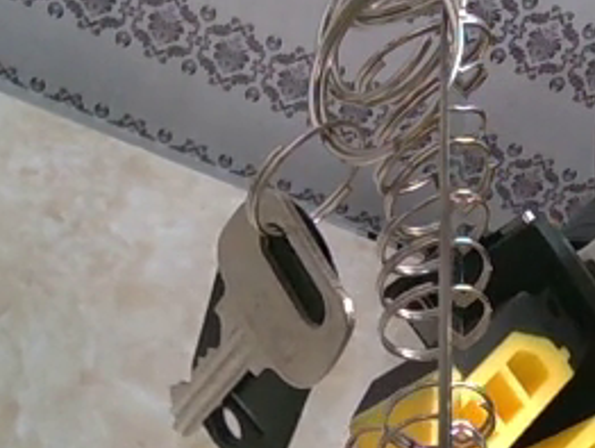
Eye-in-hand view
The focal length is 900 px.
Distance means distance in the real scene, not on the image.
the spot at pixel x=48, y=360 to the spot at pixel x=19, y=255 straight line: 9.2 centimetres
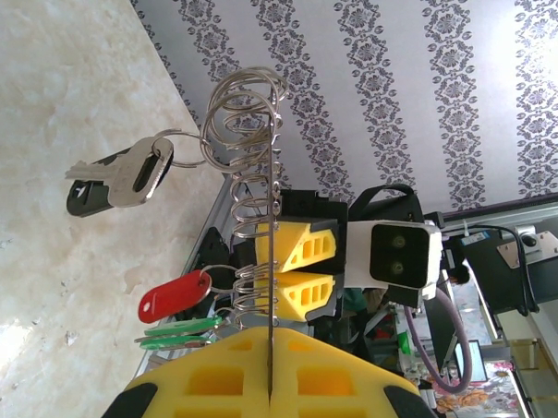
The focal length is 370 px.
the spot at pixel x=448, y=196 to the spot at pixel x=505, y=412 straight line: 329.6 centimetres
